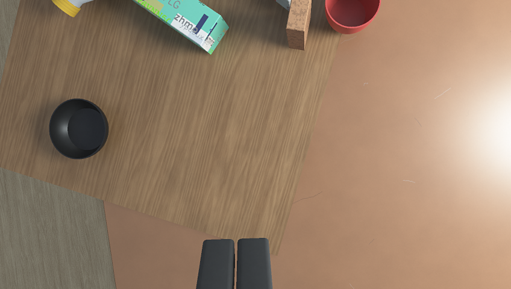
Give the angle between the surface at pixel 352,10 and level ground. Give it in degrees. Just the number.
0

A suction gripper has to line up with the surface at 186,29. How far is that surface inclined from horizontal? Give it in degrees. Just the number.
0

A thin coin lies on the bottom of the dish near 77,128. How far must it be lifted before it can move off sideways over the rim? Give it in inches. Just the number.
0.8

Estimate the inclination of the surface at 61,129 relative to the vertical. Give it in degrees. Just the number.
34

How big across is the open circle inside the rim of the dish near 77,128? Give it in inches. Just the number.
2.9

